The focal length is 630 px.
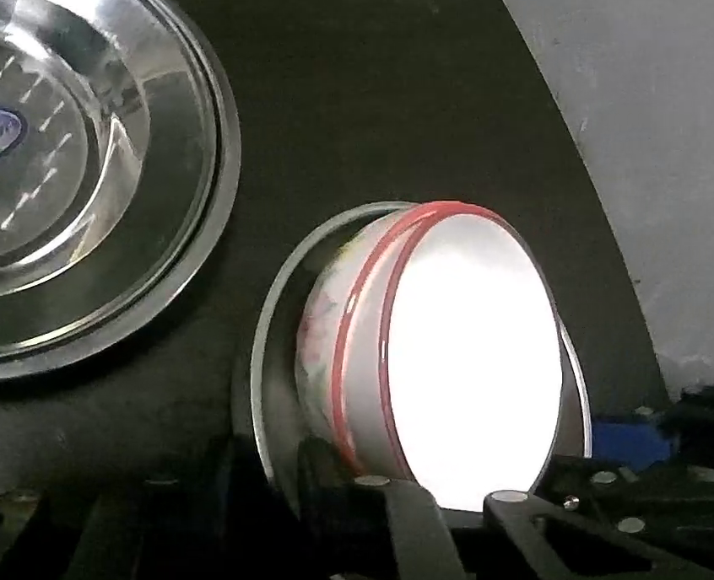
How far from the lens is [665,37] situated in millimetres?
320

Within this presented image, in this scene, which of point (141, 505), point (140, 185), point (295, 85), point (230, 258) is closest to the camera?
point (141, 505)

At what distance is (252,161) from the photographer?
235mm

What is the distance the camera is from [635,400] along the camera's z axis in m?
0.33

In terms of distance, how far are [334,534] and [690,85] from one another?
0.33 m

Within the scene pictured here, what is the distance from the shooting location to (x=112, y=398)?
175 millimetres

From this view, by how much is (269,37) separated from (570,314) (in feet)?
0.65

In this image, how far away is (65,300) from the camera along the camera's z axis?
0.16m

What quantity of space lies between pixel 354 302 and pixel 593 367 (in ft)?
0.67

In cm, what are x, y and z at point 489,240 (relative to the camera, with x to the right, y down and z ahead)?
(3.8, -1.4, 17.8)

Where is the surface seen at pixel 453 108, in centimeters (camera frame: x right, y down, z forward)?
(5.2, -9.5, 32.1)

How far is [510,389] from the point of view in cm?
18.0

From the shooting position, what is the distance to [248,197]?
0.23 metres

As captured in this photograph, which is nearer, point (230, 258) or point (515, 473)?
point (515, 473)

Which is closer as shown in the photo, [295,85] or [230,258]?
[230,258]

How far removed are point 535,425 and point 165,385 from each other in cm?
11.2

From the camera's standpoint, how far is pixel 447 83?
12.95 inches

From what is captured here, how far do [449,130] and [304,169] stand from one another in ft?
0.33

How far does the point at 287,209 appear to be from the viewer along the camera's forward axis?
0.776ft

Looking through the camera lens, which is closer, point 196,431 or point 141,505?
point 141,505

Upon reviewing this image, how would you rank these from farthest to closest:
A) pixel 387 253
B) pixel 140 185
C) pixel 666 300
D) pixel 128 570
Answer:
pixel 666 300 → pixel 140 185 → pixel 387 253 → pixel 128 570

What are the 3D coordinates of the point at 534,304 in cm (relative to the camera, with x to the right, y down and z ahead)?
(5.3, 0.4, 18.4)

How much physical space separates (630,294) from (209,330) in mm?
266
